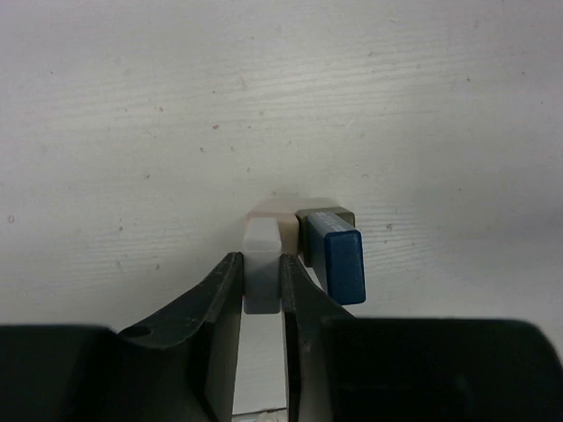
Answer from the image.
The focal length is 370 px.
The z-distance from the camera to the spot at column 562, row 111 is 23.3 centimeters.
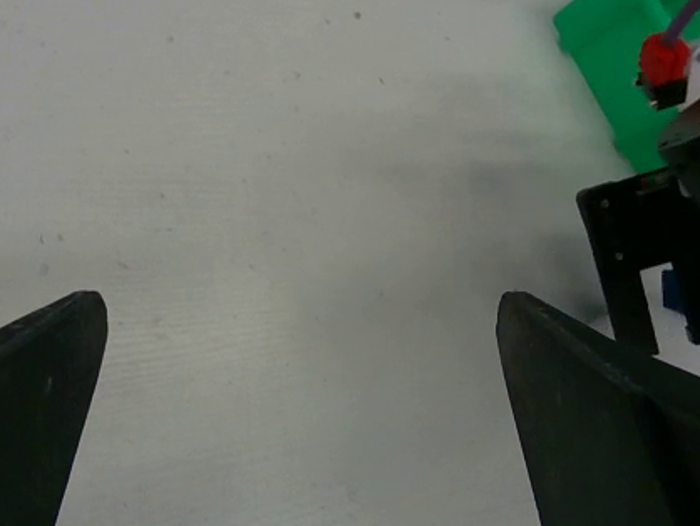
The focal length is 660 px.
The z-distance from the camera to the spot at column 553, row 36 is 51.4 centimeters.
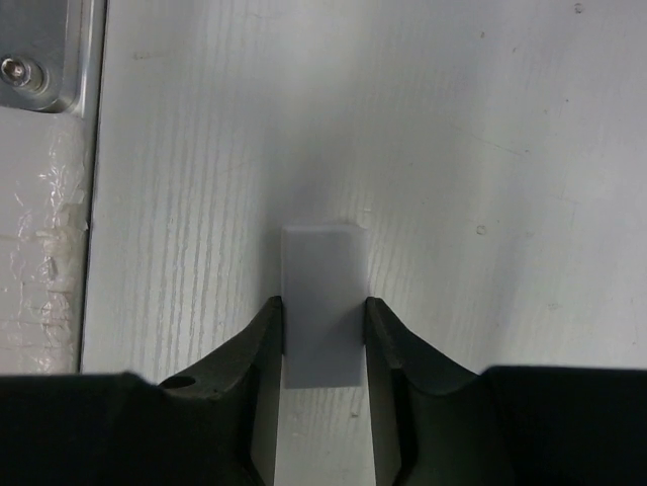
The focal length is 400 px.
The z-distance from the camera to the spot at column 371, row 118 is 13.5 centimeters.
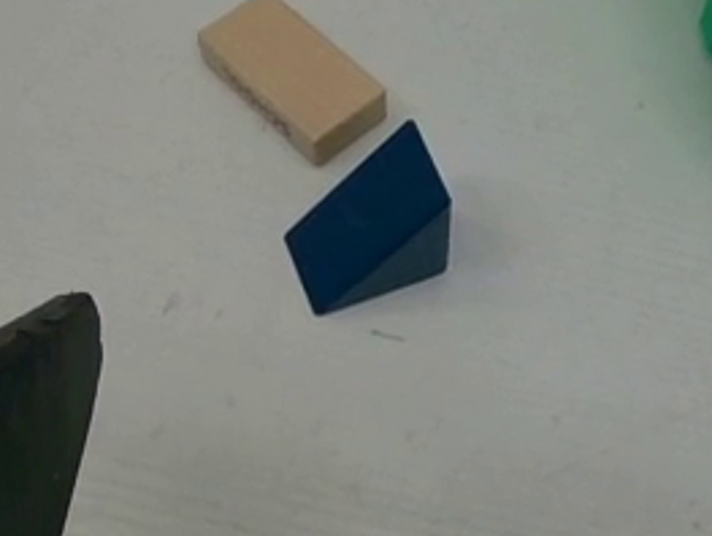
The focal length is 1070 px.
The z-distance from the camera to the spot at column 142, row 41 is 35.1 centimeters.
